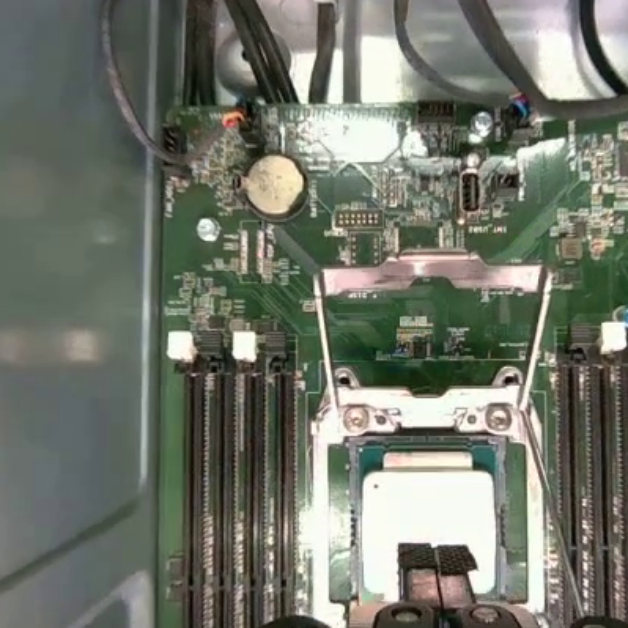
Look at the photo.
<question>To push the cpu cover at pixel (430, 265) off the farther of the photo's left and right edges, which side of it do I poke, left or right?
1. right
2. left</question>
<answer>1</answer>
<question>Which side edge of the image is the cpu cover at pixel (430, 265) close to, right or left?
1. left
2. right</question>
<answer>2</answer>
